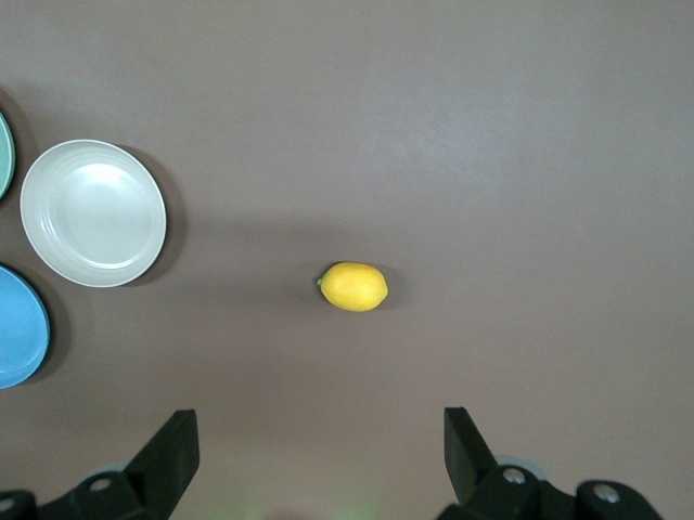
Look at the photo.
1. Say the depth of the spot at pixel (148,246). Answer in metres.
0.573m
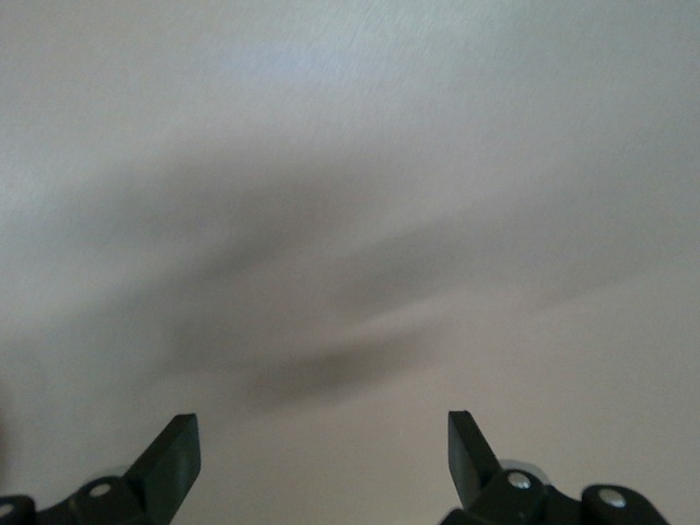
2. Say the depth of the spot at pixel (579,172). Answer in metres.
0.207m
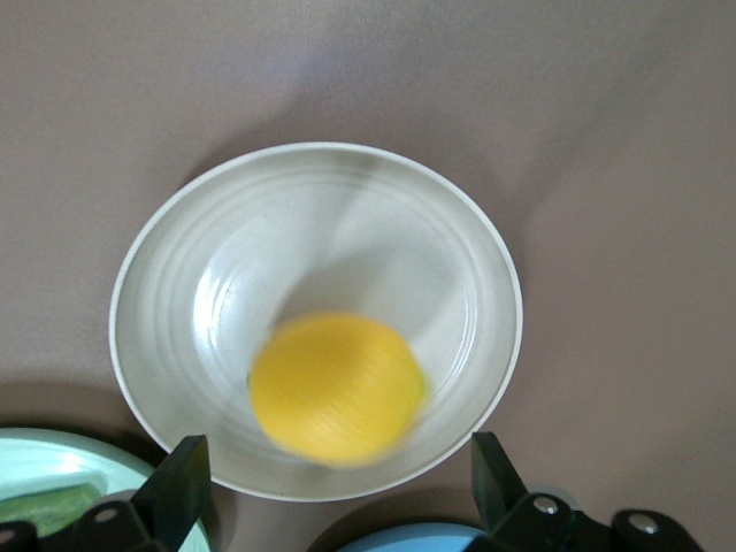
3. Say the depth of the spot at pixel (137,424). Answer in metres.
0.253m
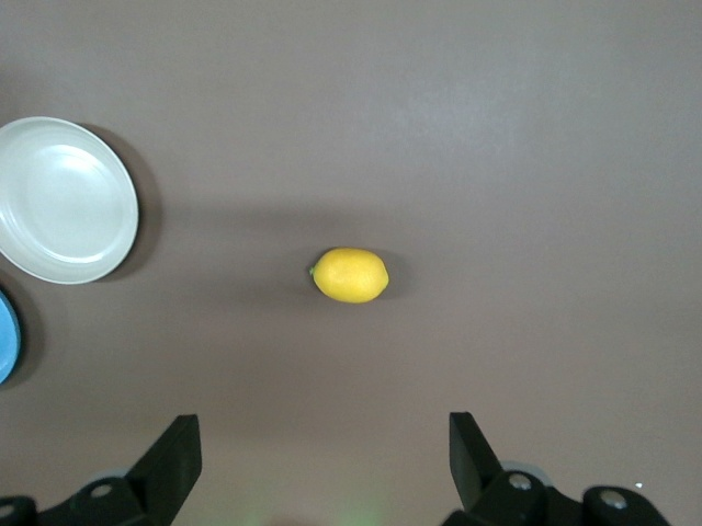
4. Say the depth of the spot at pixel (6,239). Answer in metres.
0.522m
